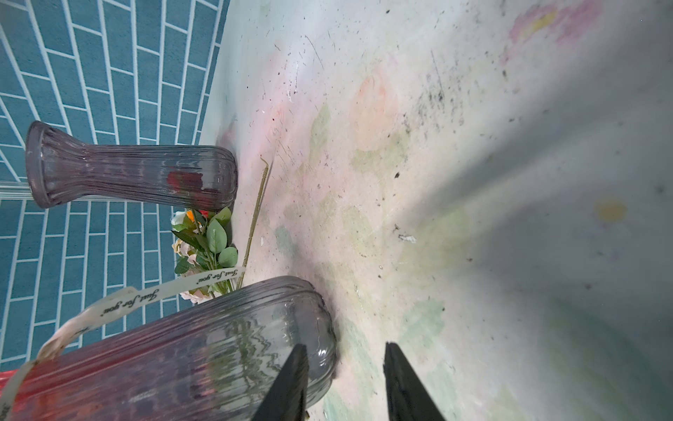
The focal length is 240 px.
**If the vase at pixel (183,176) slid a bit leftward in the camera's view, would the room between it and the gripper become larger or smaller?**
larger

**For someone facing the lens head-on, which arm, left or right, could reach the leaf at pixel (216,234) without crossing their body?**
right

